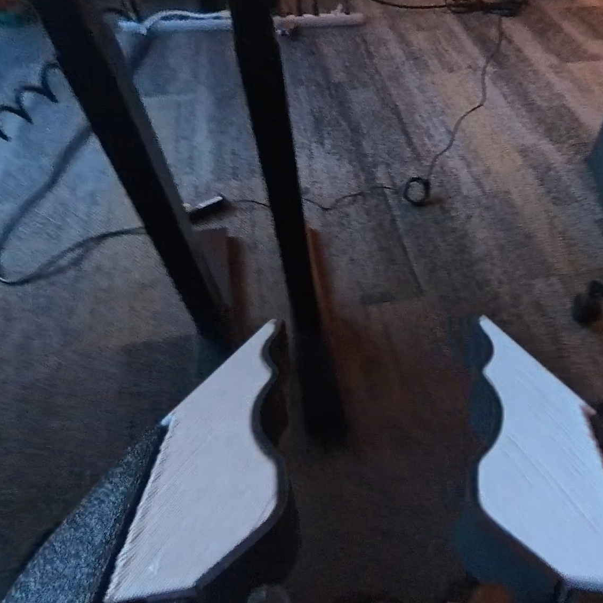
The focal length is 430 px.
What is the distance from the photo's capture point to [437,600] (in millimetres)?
548

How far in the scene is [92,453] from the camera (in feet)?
2.592

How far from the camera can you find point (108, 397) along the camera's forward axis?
0.864 meters

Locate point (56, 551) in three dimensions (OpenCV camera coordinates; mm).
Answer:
(-36, 39, 69)

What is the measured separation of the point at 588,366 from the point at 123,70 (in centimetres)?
88.2

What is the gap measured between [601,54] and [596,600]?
7.074 feet

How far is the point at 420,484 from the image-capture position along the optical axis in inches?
26.18

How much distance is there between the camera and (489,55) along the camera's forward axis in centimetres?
167.1

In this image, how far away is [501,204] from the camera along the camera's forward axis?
1.112m

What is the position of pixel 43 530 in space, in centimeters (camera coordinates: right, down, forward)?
(-39.1, 36.4, 71.2)

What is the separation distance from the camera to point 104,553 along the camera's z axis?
0.067 metres

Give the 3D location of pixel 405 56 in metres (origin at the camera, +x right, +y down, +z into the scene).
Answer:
(0.411, -0.892, 1.706)

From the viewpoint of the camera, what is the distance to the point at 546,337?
82.1 centimetres

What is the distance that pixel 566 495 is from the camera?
2.48 inches
